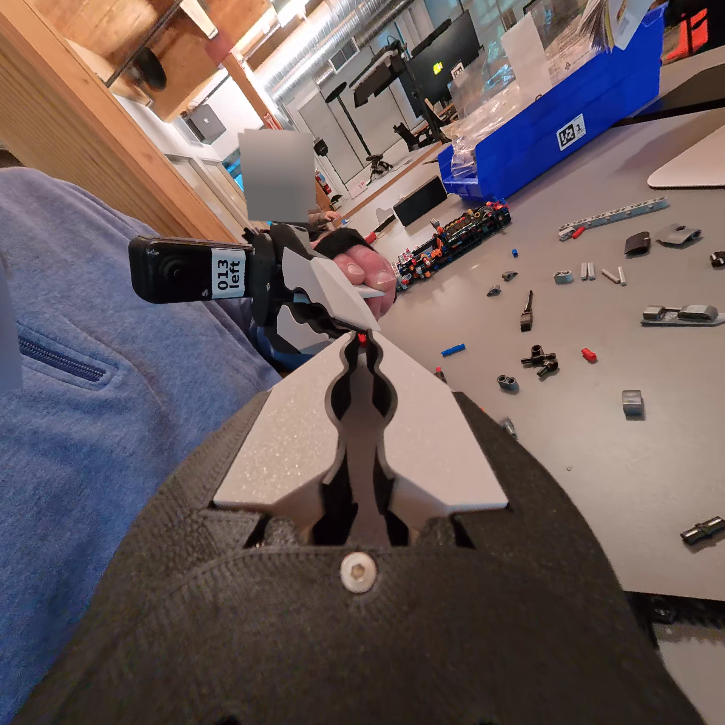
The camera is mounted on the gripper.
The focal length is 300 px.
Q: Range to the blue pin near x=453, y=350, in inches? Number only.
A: 12.1
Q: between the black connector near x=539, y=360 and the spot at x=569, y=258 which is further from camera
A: spot at x=569, y=258
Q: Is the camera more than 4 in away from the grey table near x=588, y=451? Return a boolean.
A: True
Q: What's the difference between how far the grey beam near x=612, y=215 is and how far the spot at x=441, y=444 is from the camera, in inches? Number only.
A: 9.1
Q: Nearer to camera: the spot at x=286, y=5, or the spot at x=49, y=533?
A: spot at x=49, y=533
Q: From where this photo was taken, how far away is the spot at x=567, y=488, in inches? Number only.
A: 6.6
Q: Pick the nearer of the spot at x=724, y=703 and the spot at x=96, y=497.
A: spot at x=724, y=703
